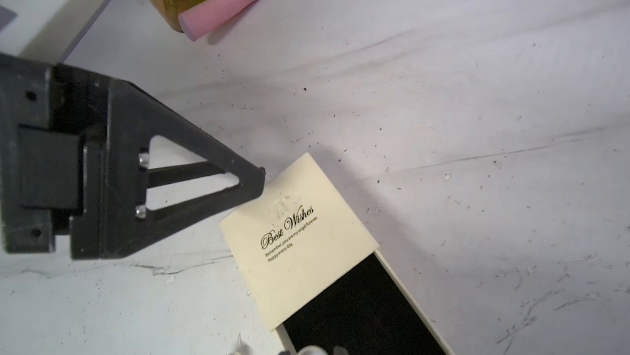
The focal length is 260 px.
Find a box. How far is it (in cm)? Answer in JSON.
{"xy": [331, 294], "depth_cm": 16.1}
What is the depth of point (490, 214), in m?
0.17
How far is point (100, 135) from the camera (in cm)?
11.2
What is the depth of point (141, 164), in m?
0.11
